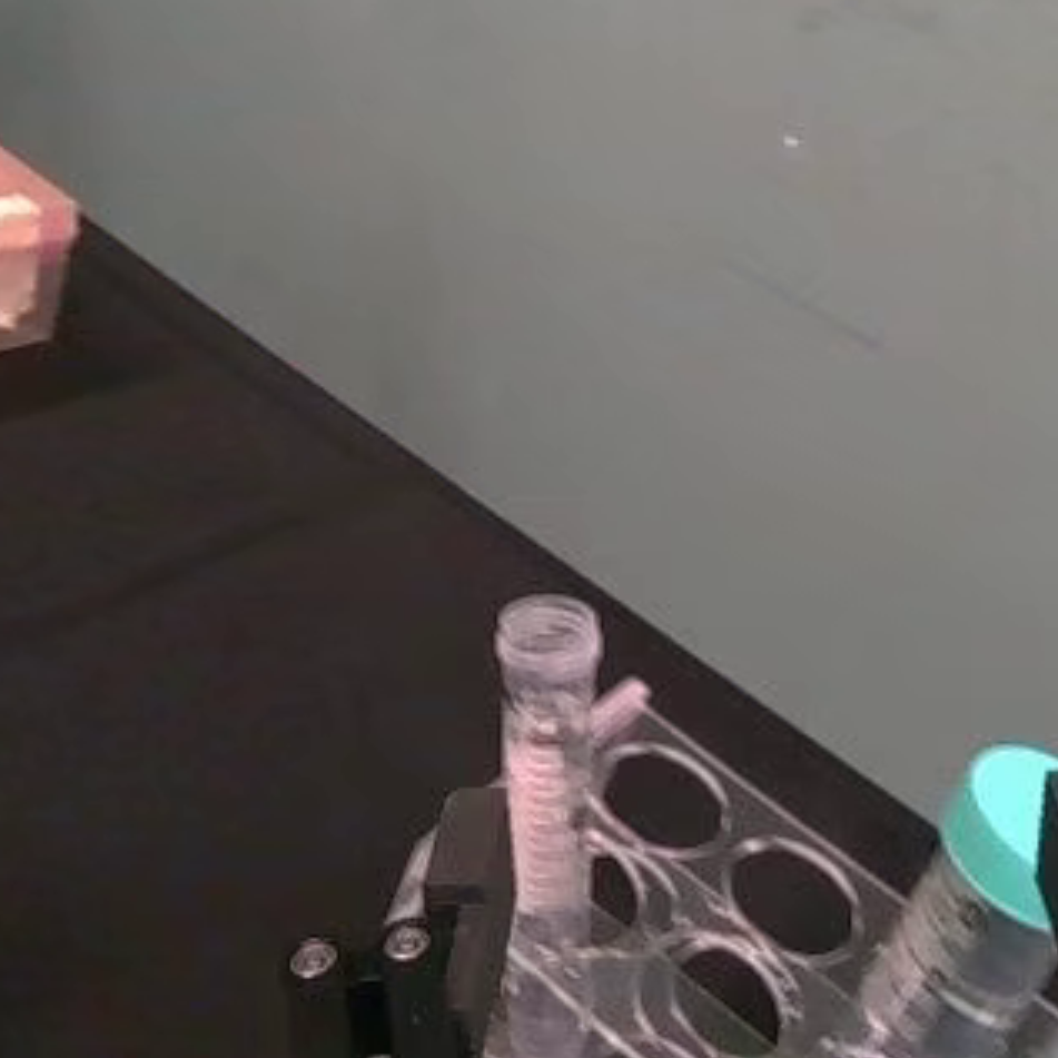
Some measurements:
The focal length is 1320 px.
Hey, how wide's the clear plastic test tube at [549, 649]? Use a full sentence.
The clear plastic test tube at [549, 649] is approximately 0.016 meters in width.

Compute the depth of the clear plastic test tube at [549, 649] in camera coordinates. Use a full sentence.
From the viewpoint of this photo, the clear plastic test tube at [549, 649] is 0.237 meters away.

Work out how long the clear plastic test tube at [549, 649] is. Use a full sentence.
Measured end to end, the clear plastic test tube at [549, 649] is approximately 0.067 meters.

